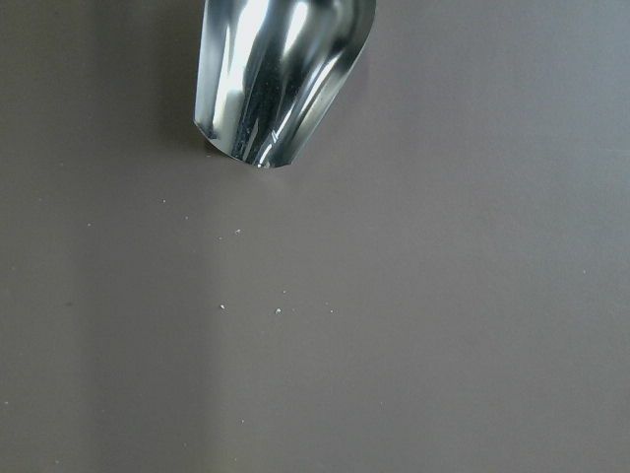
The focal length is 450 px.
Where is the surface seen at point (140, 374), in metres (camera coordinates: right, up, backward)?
(-0.127, -0.101, -0.328)

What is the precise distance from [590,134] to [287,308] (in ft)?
0.796

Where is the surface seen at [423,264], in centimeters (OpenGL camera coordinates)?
(7.6, -2.1, -32.3)

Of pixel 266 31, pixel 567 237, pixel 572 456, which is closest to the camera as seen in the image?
pixel 266 31

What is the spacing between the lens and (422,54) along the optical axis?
0.304 metres

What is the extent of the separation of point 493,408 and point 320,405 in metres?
0.129

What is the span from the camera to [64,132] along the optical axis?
0.304 m

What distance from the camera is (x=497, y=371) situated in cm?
33.5

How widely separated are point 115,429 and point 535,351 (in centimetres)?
31.3

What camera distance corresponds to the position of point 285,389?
0.333 meters

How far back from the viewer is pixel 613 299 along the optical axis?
330 millimetres

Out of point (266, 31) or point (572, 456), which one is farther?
point (572, 456)

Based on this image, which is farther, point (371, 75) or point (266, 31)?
point (371, 75)

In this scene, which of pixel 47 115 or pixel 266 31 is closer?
pixel 266 31

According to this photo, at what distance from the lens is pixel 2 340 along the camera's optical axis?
1.057 ft

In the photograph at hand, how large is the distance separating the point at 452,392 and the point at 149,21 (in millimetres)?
333

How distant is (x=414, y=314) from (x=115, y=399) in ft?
0.739

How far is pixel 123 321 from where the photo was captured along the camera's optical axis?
323mm

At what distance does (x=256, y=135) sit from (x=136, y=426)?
22.8cm

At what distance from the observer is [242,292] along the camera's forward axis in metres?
0.322

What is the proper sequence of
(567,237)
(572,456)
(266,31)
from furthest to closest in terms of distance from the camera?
(572,456) → (567,237) → (266,31)

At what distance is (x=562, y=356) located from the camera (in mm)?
335

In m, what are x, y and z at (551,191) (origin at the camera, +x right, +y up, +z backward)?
(0.165, 0.030, -0.318)
